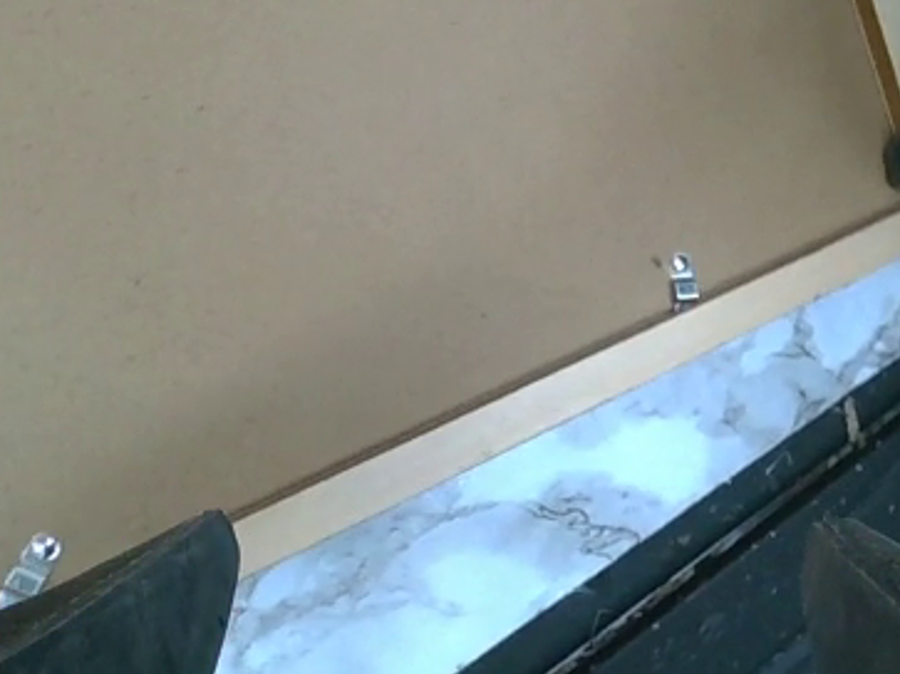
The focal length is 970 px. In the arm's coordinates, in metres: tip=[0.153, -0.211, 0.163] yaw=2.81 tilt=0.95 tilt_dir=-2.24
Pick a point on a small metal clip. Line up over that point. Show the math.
Small metal clip: pixel (38, 561)
Going straight down, the gripper lands at: (339, 489)
Offset right in the image ≈ -0.075 m
Offset up in the image ≈ -0.018 m
Image right, in the arm's axes = (cos(yaw), sin(yaw)) = (cos(2.81), sin(2.81)) = (-0.946, 0.326)
Image up, in the arm's axes = (-sin(yaw), cos(yaw)) = (-0.326, -0.946)
Move = offset right × image right + offset up × image up = -0.075 × (-0.946, 0.326) + (-0.018) × (-0.326, -0.946) = (0.077, -0.007) m
Goal = tip + move = (0.153, -0.211) + (0.077, -0.007) = (0.230, -0.218) m
Length of the move = √(0.077² + (-0.007)²) = 0.077 m
Lined up already (within 0.02 m)? 0.077 ≥ 0.02, so no
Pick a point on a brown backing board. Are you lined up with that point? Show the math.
Brown backing board: pixel (207, 152)
Going straight down, the gripper lands at: (339, 489)
Offset right in the image ≈ -0.035 m
Offset up in the image ≈ 0.090 m
Image right, in the arm's axes = (cos(yaw), sin(yaw)) = (cos(2.81), sin(2.81)) = (-0.946, 0.326)
Image up, in the arm's axes = (-sin(yaw), cos(yaw)) = (-0.326, -0.946)
Move = offset right × image right + offset up × image up = -0.035 × (-0.946, 0.326) + 0.090 × (-0.326, -0.946) = (0.004, -0.097) m
Goal = tip + move = (0.153, -0.211) + (0.004, -0.097) = (0.157, -0.308) m
Length of the move = √(0.004² + (-0.097)²) = 0.097 m
Lined up (within 0.02 m)? 0.097 ≥ 0.02, so no
